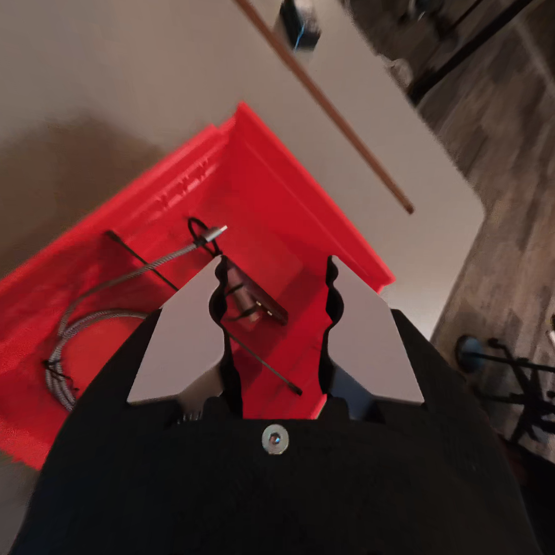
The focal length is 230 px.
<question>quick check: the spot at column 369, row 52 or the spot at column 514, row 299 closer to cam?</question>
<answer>The spot at column 369, row 52</answer>
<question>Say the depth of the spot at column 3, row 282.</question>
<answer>0.124 m</answer>
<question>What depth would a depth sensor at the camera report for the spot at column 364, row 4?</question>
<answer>1.450 m</answer>
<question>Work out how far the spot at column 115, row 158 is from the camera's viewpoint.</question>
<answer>0.241 m</answer>
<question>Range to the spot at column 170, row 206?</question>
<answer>0.208 m</answer>
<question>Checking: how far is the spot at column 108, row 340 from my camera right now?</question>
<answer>0.223 m</answer>
